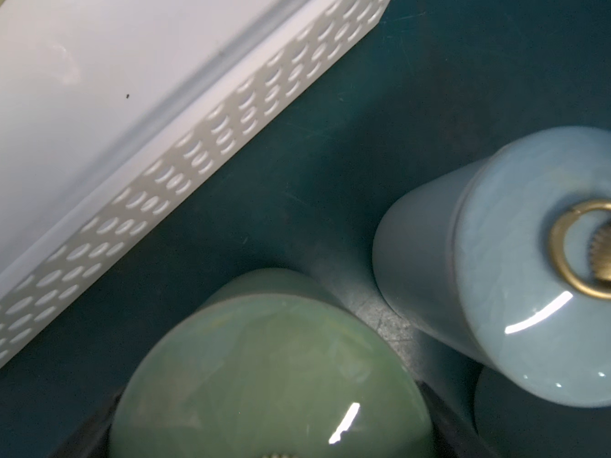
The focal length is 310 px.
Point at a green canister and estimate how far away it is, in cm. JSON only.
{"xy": [263, 369], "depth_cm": 6.6}
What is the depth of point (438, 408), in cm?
7.8
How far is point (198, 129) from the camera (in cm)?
10.2
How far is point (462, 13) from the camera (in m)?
0.18
